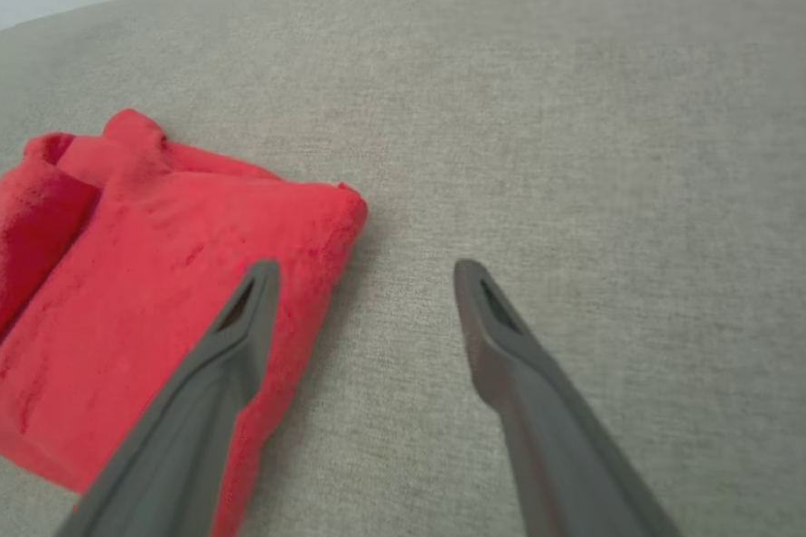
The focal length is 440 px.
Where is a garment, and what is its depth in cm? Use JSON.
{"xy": [111, 241], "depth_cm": 18.0}
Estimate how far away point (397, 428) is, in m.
0.157
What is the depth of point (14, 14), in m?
0.784
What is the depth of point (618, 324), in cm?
15.2
